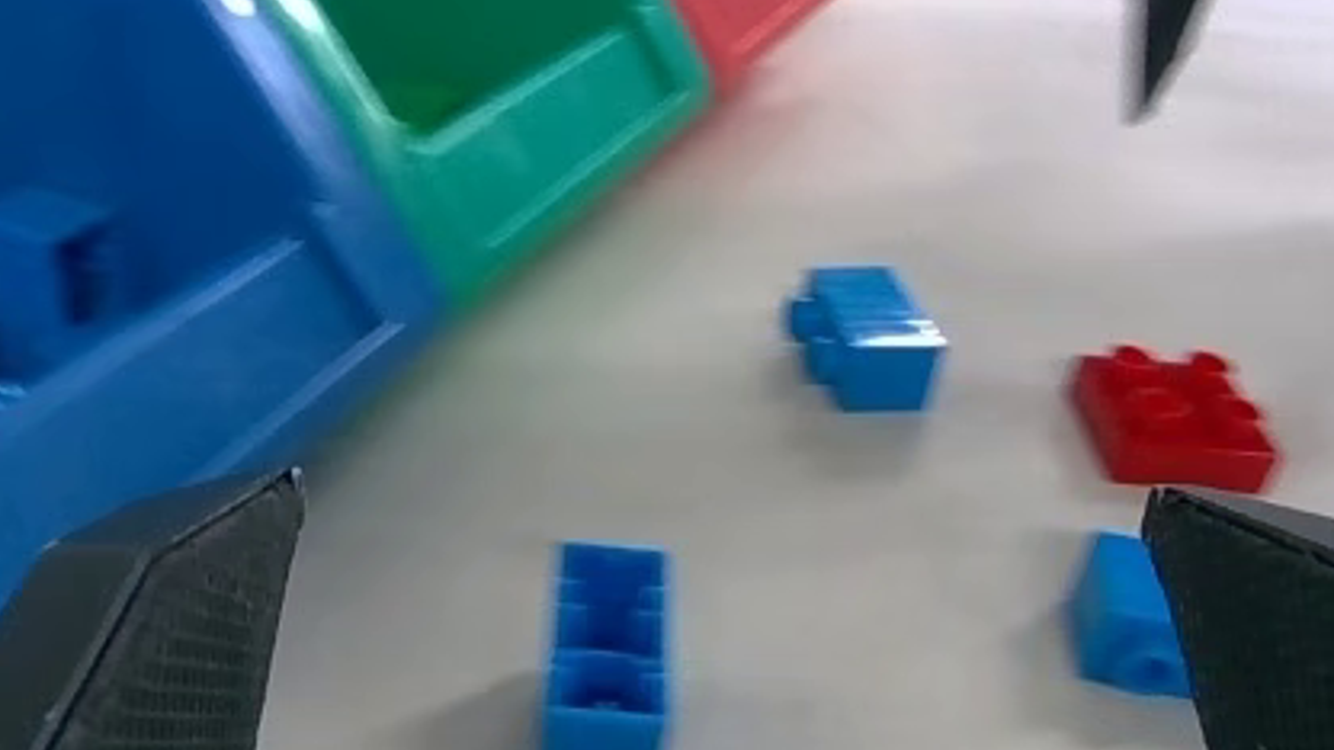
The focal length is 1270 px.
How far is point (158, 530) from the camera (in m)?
0.08
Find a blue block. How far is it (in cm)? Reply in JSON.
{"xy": [1120, 620], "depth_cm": 19.3}
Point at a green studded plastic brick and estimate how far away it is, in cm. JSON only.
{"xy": [533, 17], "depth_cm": 30.1}
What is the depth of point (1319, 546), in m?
0.08
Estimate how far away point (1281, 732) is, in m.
0.08
